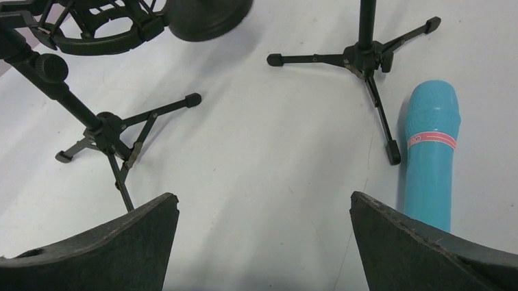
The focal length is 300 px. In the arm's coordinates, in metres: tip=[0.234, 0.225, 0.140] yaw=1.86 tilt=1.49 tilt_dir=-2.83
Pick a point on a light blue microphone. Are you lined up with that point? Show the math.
Light blue microphone: at (432, 116)
Spot straight below the gripper: (302, 267)
Gap right in the image ~ 0.127 m
Gap up in the image ~ 0.107 m
Image right, in the arm's axes = (cos(yaw), sin(yaw)) = (cos(1.86), sin(1.86)) = (-0.285, 0.958)
Image up, in the arm's axes = (-sin(yaw), cos(yaw)) = (-0.958, -0.285)
Move = gap right * image right + gap up * image up = 0.127 * (-0.285, 0.958) + 0.107 * (-0.958, -0.285) = (-0.139, 0.091) m
Target = tip + move = (0.234, 0.225) + (-0.139, 0.091) = (0.095, 0.316) m
Distance to move = sqrt((-0.139)**2 + 0.091**2) = 0.166 m
Lined up (within 0.02 m)? 0.166 >= 0.02, so no
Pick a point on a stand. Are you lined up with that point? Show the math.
Stand: at (366, 56)
Spot straight below the gripper: (302, 267)
Gap right in the image ~ 0.088 m
Gap up in the image ~ 0.197 m
Image right, in the arm's axes = (cos(yaw), sin(yaw)) = (cos(1.86), sin(1.86)) = (-0.285, 0.958)
Image up, in the arm's axes = (-sin(yaw), cos(yaw)) = (-0.958, -0.285)
Move = gap right * image right + gap up * image up = 0.088 * (-0.285, 0.958) + 0.197 * (-0.958, -0.285) = (-0.214, 0.028) m
Target = tip + move = (0.234, 0.225) + (-0.214, 0.028) = (0.020, 0.253) m
Distance to move = sqrt((-0.214)**2 + 0.028**2) = 0.216 m
Lined up (within 0.02 m)? 0.216 >= 0.02, so no
